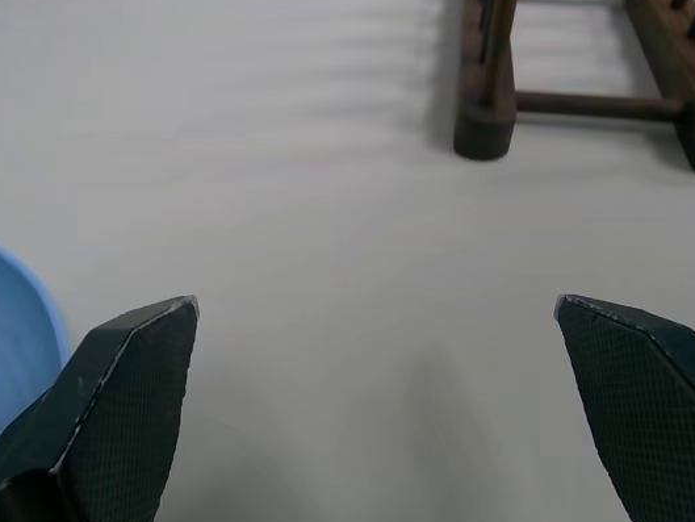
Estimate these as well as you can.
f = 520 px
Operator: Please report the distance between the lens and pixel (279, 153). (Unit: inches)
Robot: 8.7 inches
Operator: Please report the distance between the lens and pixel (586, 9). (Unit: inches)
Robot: 12.8 inches
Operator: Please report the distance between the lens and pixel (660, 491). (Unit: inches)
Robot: 2.8 inches
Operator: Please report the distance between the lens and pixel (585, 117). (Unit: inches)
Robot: 9.4 inches
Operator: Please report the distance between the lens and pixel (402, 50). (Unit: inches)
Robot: 11.3 inches
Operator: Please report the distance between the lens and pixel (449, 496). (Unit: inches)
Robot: 4.7 inches
